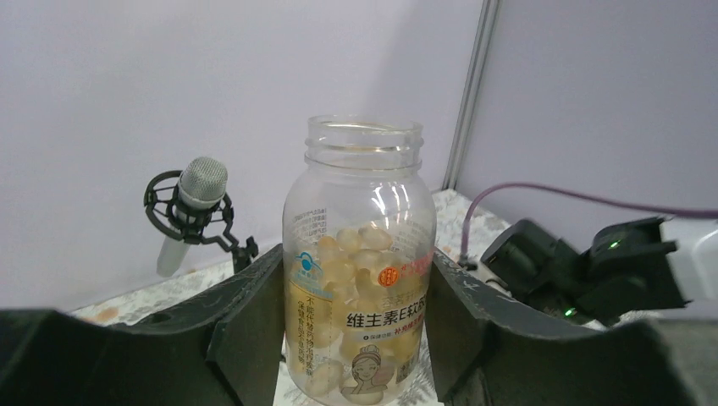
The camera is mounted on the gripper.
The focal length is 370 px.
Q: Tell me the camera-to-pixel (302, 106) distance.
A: About 0.662 metres.
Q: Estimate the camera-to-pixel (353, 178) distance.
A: Somewhere near 0.096 metres.
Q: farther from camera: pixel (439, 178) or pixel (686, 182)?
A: I'd go with pixel (439, 178).
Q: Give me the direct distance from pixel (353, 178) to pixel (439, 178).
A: 0.961 metres
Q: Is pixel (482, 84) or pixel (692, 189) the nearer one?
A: Pixel (692, 189) sits closer.
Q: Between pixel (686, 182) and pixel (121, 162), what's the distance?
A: Around 0.919 metres.
